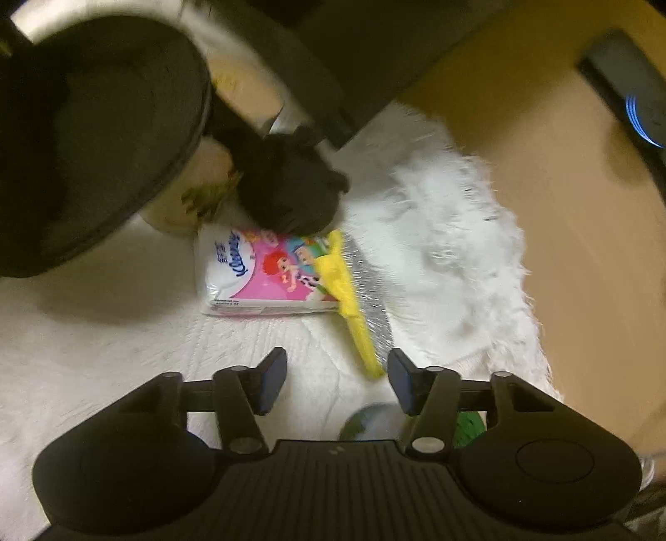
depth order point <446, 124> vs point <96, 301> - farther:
Point <446, 124>.
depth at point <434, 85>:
10.3 in.
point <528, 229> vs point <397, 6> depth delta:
4.7 in.
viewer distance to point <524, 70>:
8.4 in.
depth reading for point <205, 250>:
6.3 in.
